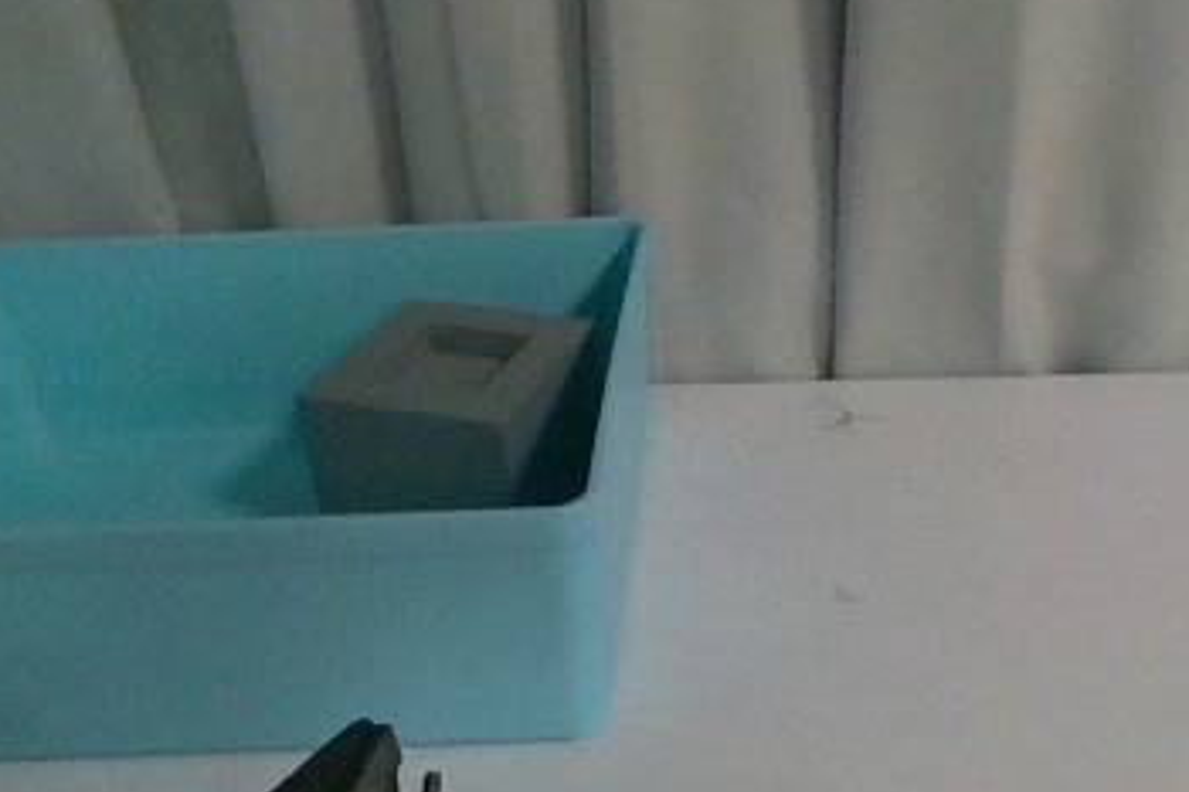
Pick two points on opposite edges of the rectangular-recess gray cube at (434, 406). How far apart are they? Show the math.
Real size ≈ 9.7 cm
Edge pixels: (300, 406), (555, 406)
Apparent size = 555 - 300 = 255 px
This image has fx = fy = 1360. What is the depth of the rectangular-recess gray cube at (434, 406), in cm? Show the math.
Distance = focal length * real size / apparent size = 1360 * 9.7 / 255 = 51.7 cm
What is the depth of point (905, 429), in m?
0.65
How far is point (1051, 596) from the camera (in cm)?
54.1
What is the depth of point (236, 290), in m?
0.63
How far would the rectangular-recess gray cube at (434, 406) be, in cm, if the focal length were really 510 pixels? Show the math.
Distance = focal length * real size / apparent size = 510 * 9.7 / 255 = 19.4 cm
